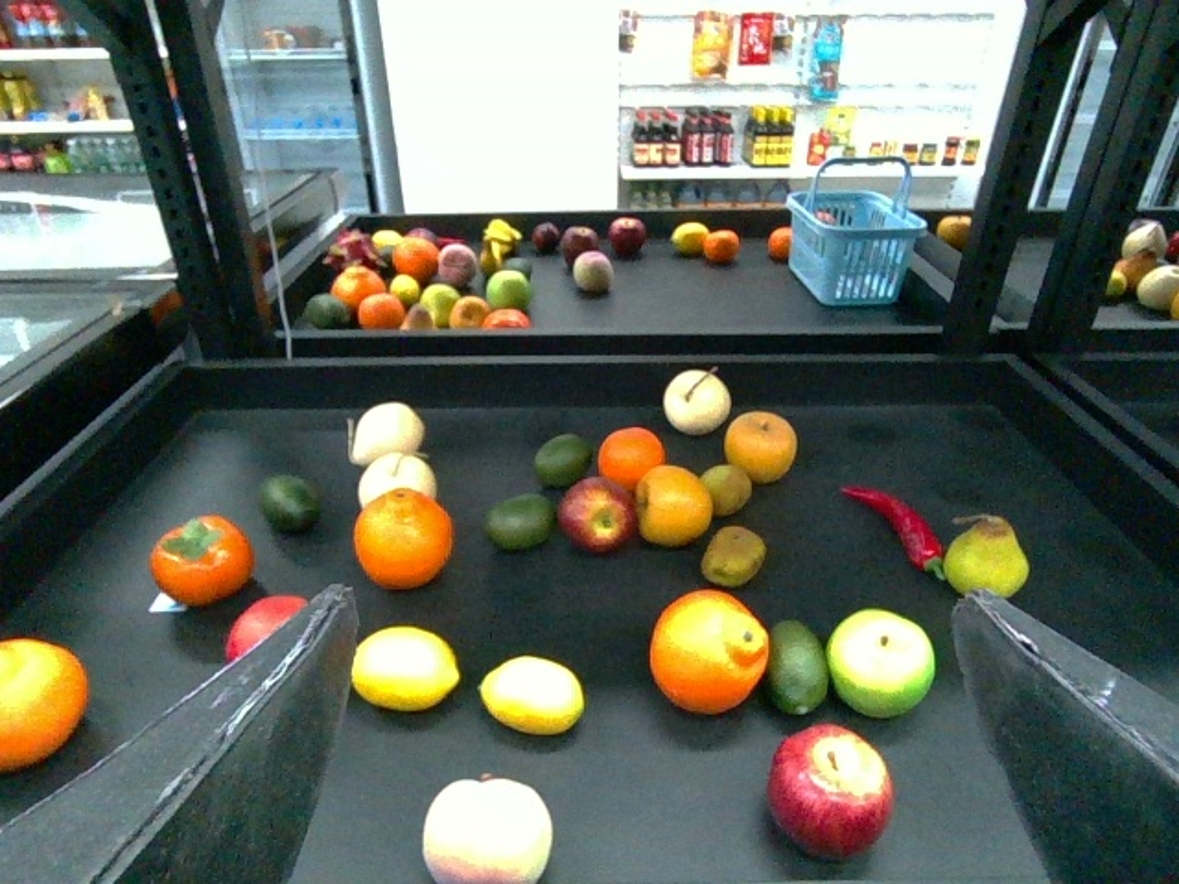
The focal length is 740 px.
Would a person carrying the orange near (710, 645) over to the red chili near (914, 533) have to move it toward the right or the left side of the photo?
right

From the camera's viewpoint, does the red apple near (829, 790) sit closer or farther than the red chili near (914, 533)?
closer

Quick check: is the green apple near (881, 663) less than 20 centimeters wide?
yes

